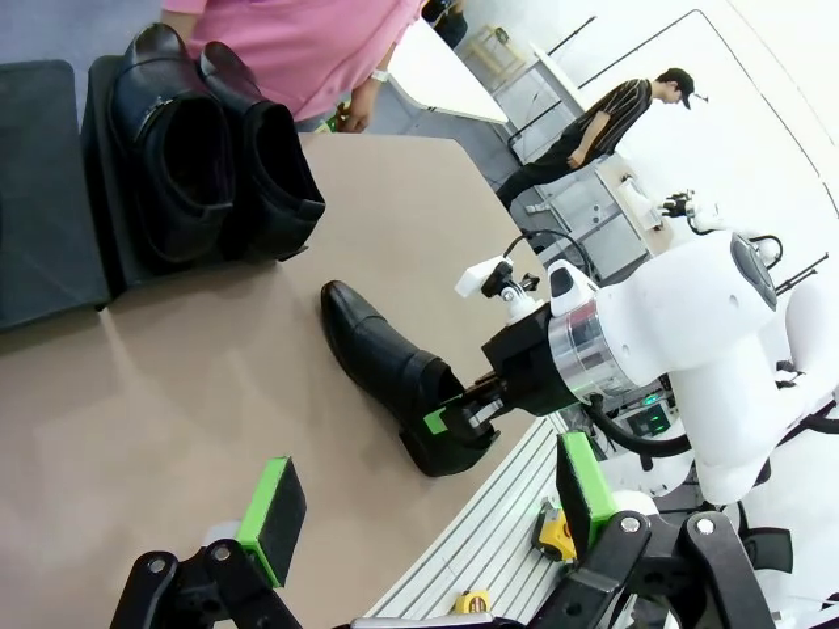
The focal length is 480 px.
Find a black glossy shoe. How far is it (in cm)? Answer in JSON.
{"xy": [409, 380], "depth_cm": 51.5}
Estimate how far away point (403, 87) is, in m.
1.08
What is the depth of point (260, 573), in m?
0.09
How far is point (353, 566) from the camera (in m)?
0.44
